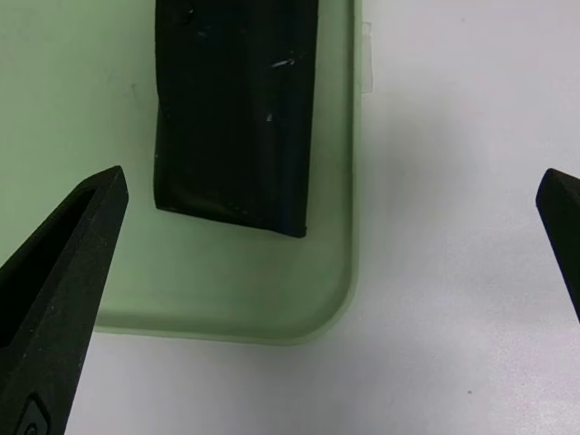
Distance of the black soft case @ (235,67) from the lens? (Unit: cm) Tell me briefly. Answer: That's 20.3 cm.
Please determine how far apart the spot at pixel (221,407) and the black soft case @ (235,67) are. (Unit: cm) Tell me briefly. Answer: It's about 15.5 cm.
What distance separates the spot at pixel (516,224) from the spot at pixel (560,294)? (Unit: cm) Tell me briefly. Answer: About 3.3 cm.
